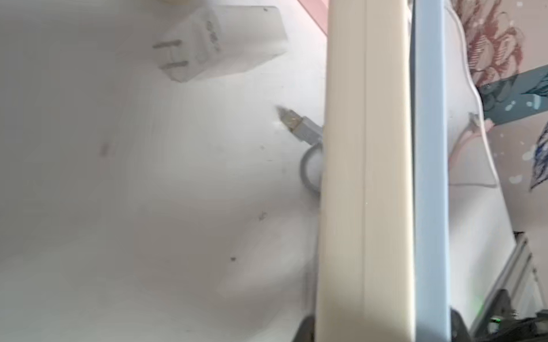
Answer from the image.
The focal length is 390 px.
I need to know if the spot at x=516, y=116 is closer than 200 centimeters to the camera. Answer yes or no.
Yes
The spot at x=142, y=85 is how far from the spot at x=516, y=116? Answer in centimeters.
73.5 centimeters
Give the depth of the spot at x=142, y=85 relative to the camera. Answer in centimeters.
25.2 centimeters
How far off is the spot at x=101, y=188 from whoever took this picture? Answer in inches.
9.1 inches
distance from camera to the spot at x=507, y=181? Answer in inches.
29.5 inches
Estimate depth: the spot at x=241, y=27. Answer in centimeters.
23.7 centimeters
